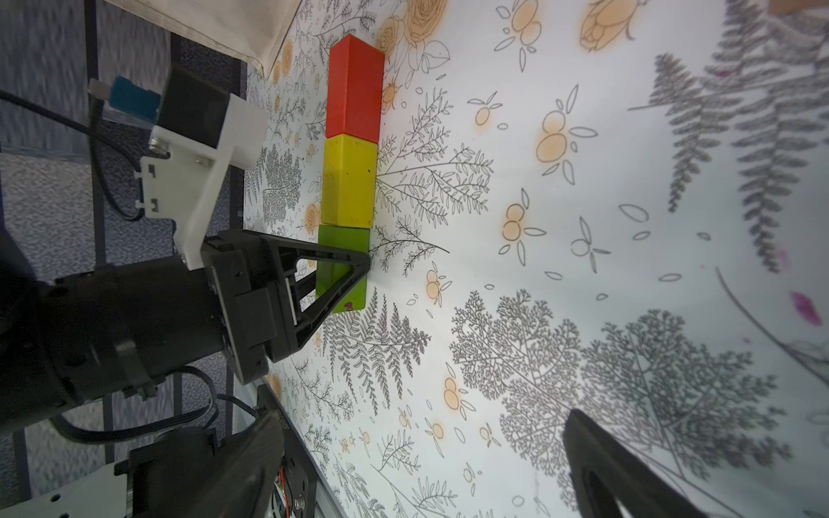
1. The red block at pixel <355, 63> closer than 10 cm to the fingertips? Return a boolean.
false
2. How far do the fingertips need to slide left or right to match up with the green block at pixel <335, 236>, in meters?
left by 0.062 m
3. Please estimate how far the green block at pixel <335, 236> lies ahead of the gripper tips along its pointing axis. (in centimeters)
13.3 cm
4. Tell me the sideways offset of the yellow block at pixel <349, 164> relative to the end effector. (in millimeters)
left by 51 mm
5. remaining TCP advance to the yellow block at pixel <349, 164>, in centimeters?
15.0 cm
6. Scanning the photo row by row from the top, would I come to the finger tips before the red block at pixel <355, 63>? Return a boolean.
false
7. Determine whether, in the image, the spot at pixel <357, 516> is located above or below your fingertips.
below
